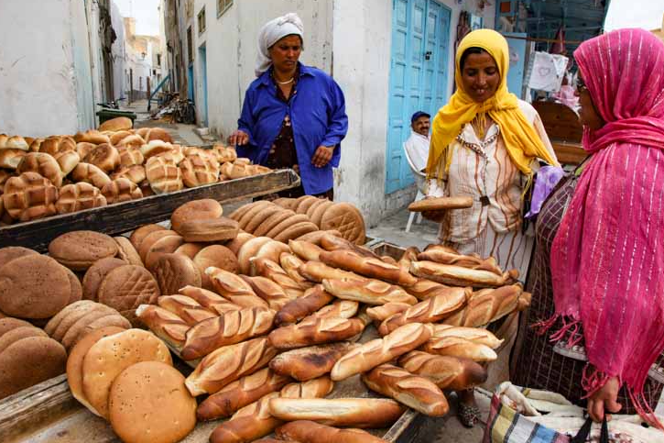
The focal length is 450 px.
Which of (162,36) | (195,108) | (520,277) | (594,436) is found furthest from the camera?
(162,36)

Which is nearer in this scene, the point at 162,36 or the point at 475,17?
the point at 475,17

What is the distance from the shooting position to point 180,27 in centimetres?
2086

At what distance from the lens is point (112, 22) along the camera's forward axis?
78.4ft

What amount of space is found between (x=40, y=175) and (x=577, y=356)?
231 cm

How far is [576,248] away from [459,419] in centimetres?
143

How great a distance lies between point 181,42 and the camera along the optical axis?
68.6 ft

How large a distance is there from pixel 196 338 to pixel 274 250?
649 millimetres

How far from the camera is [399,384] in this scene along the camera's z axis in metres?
1.16

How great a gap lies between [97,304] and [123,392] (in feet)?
1.41

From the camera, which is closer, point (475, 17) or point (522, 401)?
point (522, 401)

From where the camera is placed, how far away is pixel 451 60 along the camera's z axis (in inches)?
331

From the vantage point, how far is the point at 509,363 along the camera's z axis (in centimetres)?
221

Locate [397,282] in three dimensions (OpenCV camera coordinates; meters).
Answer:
(0.24, 0.22, 1.64)

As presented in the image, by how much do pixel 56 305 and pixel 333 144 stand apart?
2.37 meters

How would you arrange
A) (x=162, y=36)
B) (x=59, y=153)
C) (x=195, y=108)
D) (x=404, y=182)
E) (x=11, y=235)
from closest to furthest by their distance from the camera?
1. (x=11, y=235)
2. (x=59, y=153)
3. (x=404, y=182)
4. (x=195, y=108)
5. (x=162, y=36)

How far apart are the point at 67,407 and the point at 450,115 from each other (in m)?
2.41

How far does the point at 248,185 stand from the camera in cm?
277

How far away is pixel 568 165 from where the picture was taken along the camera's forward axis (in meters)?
6.43

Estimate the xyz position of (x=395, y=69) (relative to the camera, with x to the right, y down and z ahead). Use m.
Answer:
(0.93, -2.23, 6.57)

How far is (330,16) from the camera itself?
5.57 meters

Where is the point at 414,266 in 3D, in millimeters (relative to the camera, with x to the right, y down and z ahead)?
(321, 175, 1740)

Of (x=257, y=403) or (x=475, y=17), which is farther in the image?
(x=475, y=17)
